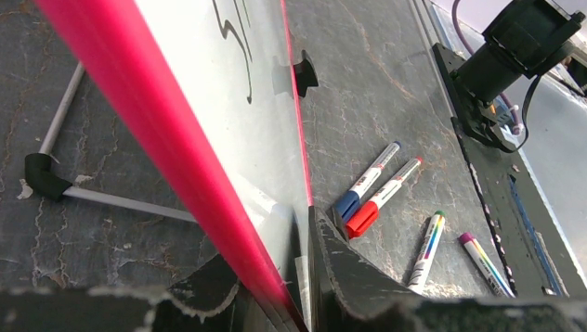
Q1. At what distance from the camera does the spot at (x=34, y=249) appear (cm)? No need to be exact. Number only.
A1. 17

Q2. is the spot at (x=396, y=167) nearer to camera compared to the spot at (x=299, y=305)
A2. No.

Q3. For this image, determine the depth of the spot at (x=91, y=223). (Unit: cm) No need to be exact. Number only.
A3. 19

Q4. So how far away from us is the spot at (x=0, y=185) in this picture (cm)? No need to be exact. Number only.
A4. 18

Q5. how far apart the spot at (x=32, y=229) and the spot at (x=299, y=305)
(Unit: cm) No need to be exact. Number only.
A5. 14

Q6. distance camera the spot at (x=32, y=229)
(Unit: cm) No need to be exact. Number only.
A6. 18

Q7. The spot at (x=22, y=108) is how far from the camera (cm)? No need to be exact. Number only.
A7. 21

